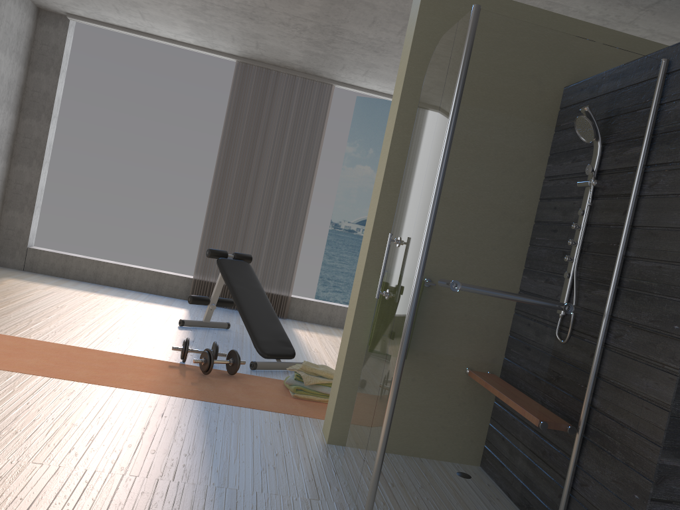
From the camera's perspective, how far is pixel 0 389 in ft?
9.70

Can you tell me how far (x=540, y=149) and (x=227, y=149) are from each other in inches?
187

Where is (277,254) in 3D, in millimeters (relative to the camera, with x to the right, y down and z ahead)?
(-717, -4, 6728)

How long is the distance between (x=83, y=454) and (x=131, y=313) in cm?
308

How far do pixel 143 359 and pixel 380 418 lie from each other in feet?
7.22

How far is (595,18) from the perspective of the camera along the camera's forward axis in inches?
146

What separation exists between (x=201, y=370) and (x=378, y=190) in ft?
5.76

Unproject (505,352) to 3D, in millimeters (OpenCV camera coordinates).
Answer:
(660, 392, 2355)

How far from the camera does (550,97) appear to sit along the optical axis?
230 cm

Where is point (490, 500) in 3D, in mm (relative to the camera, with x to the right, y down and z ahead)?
(611, 997, 2392)

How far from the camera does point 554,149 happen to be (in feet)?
7.63

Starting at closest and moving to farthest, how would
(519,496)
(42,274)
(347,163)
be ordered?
(519,496) → (42,274) → (347,163)

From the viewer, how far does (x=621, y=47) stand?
3.24 metres

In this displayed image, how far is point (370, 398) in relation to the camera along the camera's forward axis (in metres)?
2.58

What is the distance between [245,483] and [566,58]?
2.17 metres

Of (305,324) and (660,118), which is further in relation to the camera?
(305,324)

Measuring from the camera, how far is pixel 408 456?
2.32m

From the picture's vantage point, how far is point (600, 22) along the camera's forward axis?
375cm

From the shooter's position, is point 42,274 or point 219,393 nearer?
point 219,393

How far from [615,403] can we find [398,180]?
4.84 ft

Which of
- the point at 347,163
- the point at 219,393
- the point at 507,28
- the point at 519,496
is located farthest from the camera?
the point at 347,163

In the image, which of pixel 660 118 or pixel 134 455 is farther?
pixel 134 455

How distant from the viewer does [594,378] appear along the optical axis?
2.42 meters
